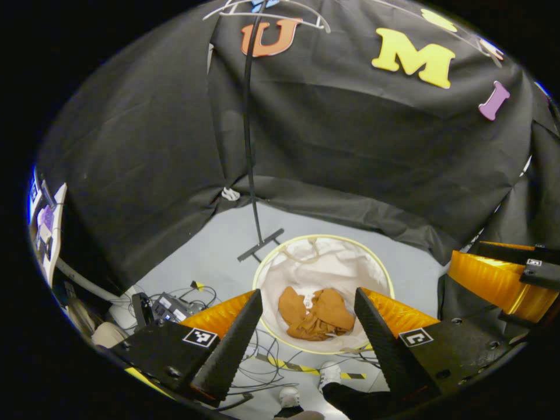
<question>Which is further into the scene, the point at (175, 117) or the black stand pole at (249, 151)?</question>
<answer>point at (175, 117)</answer>
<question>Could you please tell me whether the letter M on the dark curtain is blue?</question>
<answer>No, the letter M is yellow.</answer>
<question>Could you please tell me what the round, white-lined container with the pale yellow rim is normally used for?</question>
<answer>It is normally used for holding items such as laundry.</answer>
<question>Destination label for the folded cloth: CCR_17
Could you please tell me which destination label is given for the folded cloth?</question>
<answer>CCR_17</answer>
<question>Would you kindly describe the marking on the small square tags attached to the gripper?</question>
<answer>A black-and-white square code pattern</answer>
<question>Kindly provide the distance between the point at (216, 126) and the black stand pole at (249, 151). (Unit: inches) A rough figure will do. Digits only.</question>
<answer>20</answer>
